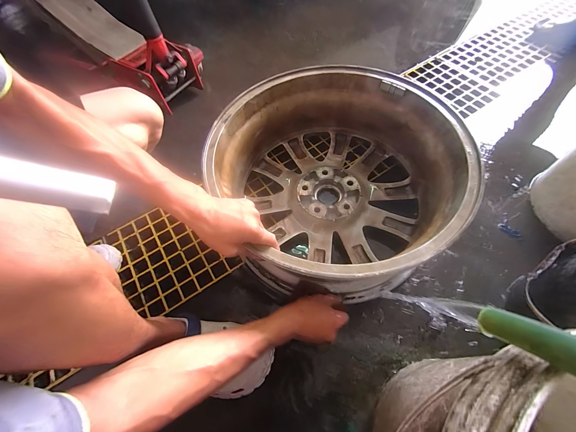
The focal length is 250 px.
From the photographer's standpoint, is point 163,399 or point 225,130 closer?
point 163,399

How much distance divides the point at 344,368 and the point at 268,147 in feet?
1.73

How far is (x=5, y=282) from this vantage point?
136mm

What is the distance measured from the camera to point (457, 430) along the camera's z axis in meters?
0.17

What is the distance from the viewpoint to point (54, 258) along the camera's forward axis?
0.15 m

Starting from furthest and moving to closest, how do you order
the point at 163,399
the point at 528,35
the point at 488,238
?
the point at 528,35
the point at 488,238
the point at 163,399

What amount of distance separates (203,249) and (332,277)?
0.36m

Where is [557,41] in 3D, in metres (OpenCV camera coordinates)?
(0.956, -0.621, 0.888)

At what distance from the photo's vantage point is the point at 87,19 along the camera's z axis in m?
0.78

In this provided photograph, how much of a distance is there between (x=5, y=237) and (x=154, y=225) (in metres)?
0.54

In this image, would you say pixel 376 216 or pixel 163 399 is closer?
pixel 163 399

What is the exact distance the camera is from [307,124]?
67.8 cm

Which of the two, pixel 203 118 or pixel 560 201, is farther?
pixel 203 118

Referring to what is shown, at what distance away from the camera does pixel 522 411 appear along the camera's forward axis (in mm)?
147

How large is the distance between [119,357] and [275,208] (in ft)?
1.29

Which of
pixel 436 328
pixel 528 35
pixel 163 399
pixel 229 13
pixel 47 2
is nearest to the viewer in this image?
pixel 163 399

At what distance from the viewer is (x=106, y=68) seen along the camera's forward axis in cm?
86.0

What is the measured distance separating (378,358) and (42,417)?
0.46 meters

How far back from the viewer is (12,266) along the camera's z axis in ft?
0.44

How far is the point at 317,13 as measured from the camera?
1.12 meters

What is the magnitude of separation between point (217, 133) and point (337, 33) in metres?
0.91

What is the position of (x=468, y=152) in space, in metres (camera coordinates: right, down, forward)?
(0.315, -0.111, 0.436)

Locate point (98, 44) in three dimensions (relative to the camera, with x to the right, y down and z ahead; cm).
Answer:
(-59.3, -53.7, 78.1)
